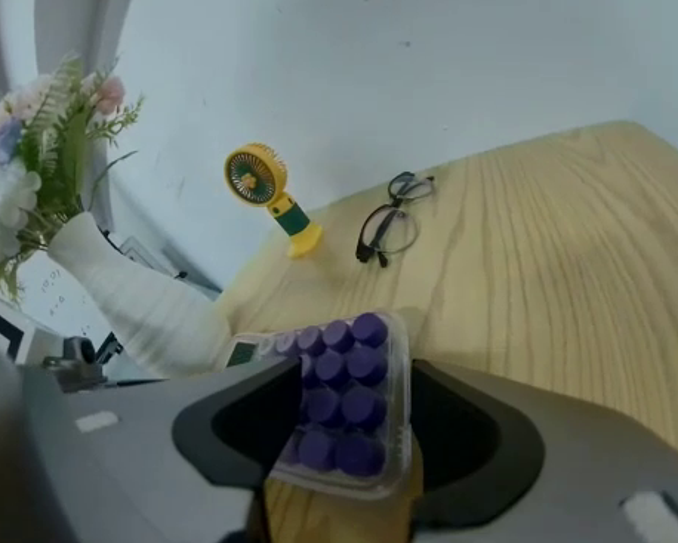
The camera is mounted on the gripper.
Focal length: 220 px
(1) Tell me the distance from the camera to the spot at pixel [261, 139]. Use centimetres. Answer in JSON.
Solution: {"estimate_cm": 31.1}
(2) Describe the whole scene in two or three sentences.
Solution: A light wooden table stands against a pale wall, with a small yellow and green fan and a pair of glasses on it. A white vase of artificial-looking flowers is on the left, and a clear plastic container with rows of purple round-topped items sits near the gripper. The gripper's grey and black jaws are visible at the bottom of the view.
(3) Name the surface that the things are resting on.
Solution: A light wooden tabletop.
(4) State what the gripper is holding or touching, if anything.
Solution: The gripper's jaws are on either side of a clear container of purple items, but it isn't clear whether they are touching it.
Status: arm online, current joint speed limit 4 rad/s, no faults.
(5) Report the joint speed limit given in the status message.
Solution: The joint speed limit is 4 rad/s.
